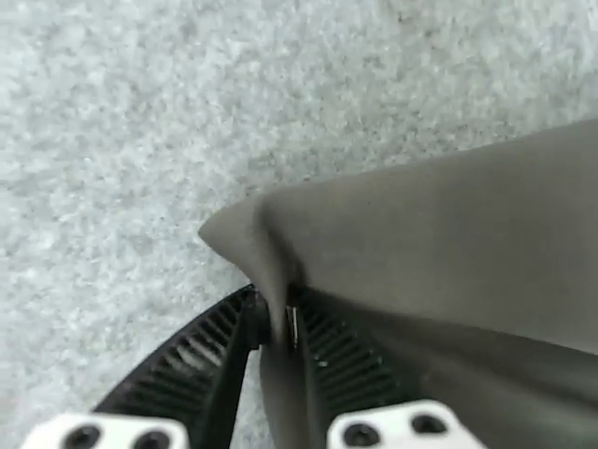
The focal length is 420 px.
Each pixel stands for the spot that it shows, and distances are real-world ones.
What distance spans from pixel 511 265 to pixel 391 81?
0.07 meters

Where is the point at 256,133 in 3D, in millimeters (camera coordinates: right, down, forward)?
(-9, -24, 117)

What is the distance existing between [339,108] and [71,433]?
96mm

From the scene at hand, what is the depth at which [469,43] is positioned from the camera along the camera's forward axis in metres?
0.12

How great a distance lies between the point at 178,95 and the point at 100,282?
56 millimetres

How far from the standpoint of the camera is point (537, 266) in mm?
129

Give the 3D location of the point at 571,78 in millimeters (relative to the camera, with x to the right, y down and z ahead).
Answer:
(81, -41, 122)

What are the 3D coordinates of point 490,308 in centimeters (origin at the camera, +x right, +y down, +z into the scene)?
(6.1, 2.7, 13.0)

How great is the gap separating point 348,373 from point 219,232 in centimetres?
5.1

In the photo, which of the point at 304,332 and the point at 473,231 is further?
the point at 473,231

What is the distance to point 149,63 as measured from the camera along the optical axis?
0.11m

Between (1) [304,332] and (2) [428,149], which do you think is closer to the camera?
(1) [304,332]

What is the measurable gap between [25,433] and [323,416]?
9.7 cm

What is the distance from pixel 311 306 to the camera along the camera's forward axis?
11.2cm

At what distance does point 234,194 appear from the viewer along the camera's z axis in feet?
0.39

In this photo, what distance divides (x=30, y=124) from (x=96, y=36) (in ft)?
0.10

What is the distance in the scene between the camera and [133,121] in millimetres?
115

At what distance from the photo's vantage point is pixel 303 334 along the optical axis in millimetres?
101

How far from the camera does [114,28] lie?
0.11 m

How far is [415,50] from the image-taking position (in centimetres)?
11.8
